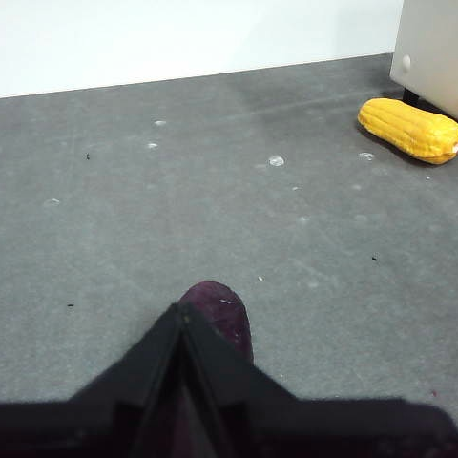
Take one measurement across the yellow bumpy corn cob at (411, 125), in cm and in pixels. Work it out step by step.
Actual size ≈ 4.5 cm
Edge pixels: (403, 150), (417, 109)
Size in the image = √((417 − 403)² + (150 − 109)²) = 43 px
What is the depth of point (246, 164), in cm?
45.1
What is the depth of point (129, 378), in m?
0.09
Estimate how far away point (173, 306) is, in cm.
13.1
